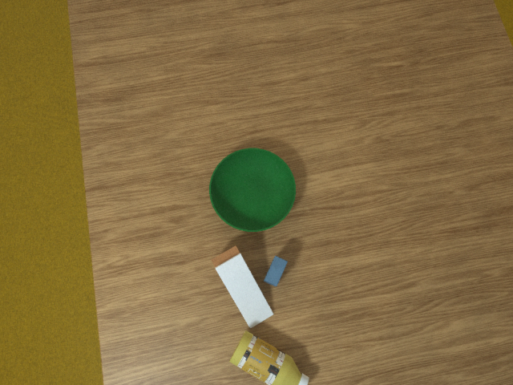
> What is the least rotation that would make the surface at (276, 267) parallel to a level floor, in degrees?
1 degree
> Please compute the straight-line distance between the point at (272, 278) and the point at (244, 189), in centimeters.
19.1cm
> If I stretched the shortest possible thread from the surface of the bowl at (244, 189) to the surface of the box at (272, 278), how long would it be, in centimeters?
5.1cm
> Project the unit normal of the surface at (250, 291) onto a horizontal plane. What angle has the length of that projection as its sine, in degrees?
32 degrees
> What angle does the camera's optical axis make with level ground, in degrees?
76 degrees
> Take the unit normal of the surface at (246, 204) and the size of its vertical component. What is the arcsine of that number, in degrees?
90 degrees
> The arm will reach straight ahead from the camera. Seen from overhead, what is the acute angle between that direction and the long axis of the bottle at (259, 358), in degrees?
64 degrees
